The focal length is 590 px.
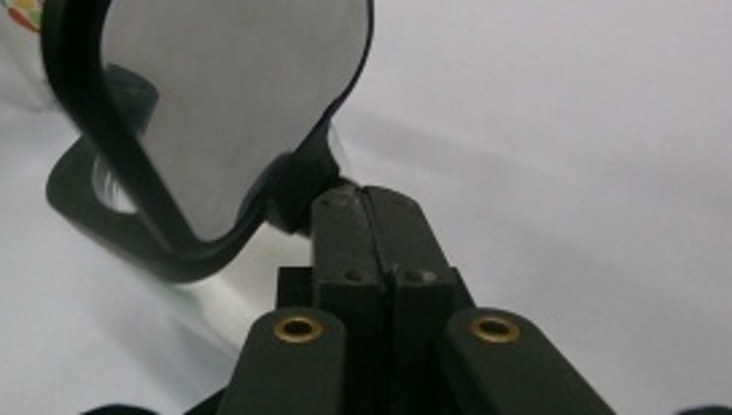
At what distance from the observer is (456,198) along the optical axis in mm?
231

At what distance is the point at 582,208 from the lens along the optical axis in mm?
214

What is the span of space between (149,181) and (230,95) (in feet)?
0.076

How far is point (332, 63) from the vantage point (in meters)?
0.108

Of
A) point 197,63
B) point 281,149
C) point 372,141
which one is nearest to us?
point 197,63

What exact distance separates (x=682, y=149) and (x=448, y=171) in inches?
3.26

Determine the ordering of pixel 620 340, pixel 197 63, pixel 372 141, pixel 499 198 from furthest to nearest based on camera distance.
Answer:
1. pixel 372 141
2. pixel 499 198
3. pixel 620 340
4. pixel 197 63

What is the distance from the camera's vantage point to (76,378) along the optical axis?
22.4 centimetres

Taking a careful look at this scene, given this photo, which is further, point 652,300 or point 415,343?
point 652,300

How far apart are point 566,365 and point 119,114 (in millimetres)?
64

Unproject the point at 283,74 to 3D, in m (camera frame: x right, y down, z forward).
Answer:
(-0.013, -0.021, 0.091)

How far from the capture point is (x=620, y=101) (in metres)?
0.240

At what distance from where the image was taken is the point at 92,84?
75 millimetres

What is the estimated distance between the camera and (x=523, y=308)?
19.6cm

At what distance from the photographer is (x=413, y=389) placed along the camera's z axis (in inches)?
3.22

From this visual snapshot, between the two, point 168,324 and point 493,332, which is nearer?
point 493,332

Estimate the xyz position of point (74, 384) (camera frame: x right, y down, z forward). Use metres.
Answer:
(-0.116, 0.070, 0.222)

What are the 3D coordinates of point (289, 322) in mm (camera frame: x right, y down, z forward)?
(-10, 15, 74)

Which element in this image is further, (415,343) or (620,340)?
(620,340)

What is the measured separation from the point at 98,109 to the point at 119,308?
0.603 feet

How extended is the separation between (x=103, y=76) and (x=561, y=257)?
169mm

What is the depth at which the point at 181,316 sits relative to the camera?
0.746 feet

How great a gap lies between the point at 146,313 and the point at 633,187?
19.2 centimetres
